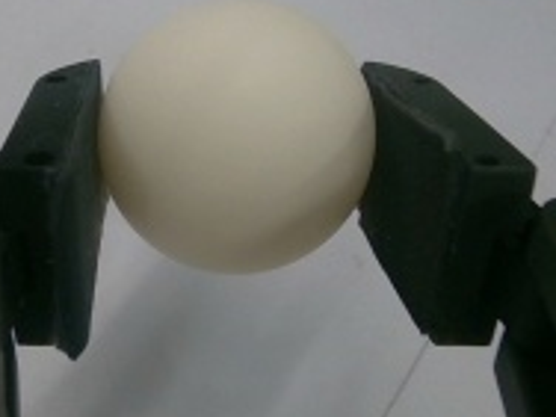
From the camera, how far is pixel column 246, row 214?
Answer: The camera is 8.9 cm from pixel column 246, row 214.
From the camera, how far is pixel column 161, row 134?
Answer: The camera is 8.8 cm from pixel column 161, row 134.
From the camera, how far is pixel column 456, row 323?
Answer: The camera is 9.2 cm from pixel column 456, row 323.
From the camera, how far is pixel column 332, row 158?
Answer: The camera is 9.2 cm from pixel column 332, row 158.
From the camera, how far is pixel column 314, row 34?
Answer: The camera is 9.5 cm from pixel column 314, row 34.
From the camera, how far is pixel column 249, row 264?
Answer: The camera is 9.8 cm from pixel column 249, row 264.
